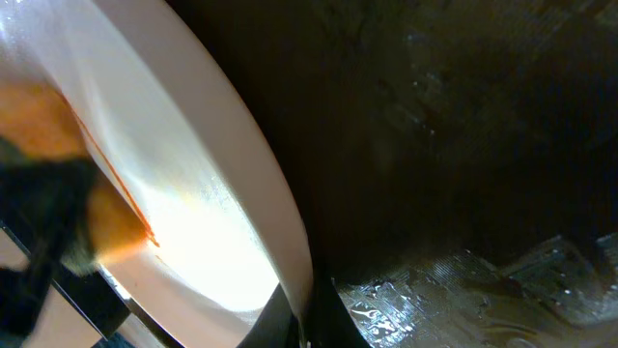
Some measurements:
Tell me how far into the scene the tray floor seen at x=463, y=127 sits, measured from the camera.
Close to 51 millimeters.
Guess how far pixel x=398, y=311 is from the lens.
Roughly 85 millimeters from the viewpoint.
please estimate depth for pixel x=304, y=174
Looks like 79 millimeters.
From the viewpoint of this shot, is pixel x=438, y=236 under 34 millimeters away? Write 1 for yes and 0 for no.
0
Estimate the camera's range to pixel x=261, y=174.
It's about 69 millimeters away.
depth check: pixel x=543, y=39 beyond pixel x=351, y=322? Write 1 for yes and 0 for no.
0
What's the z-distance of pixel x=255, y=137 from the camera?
The depth is 69 millimeters.
